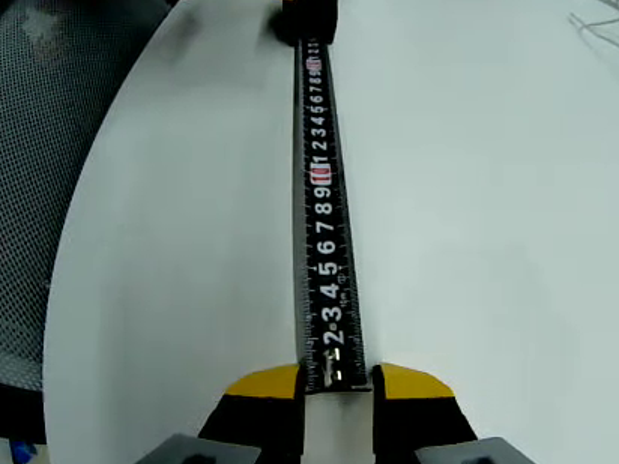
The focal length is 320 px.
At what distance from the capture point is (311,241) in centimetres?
14.3

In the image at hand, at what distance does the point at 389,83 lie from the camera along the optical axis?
7.51 inches

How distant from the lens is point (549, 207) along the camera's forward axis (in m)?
0.14

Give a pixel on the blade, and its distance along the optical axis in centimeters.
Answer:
[325, 188], 15.6 centimeters

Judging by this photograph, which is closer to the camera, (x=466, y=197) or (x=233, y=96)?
(x=466, y=197)

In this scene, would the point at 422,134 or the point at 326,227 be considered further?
the point at 422,134

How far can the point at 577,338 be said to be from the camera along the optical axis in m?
0.11

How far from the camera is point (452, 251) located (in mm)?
141

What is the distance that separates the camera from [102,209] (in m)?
0.17

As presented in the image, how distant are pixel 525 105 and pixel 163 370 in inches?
10.81

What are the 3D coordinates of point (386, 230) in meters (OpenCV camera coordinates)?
(0.037, 0.000, 0.149)

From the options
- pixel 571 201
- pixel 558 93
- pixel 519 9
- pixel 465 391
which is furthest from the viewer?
pixel 519 9

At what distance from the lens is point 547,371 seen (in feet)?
0.36

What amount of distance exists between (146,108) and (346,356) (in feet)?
0.69

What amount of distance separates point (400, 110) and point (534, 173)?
3.65 inches

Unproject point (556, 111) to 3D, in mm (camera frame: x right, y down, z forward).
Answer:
(184, -88, 172)

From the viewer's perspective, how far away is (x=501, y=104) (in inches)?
6.98

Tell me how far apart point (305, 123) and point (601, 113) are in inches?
9.92
